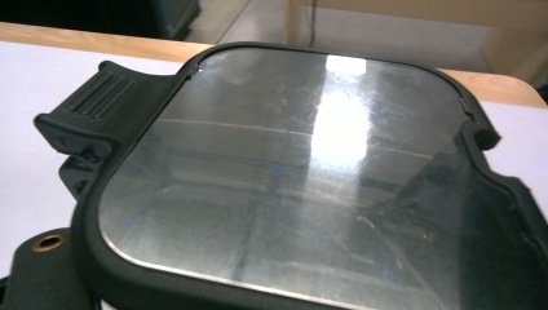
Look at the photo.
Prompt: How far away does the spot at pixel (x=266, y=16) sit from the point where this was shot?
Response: 1.51 m

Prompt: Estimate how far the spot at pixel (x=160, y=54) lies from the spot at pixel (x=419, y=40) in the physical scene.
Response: 1.41 m

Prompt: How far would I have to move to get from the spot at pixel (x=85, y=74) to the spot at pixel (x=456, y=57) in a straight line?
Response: 1.47 m

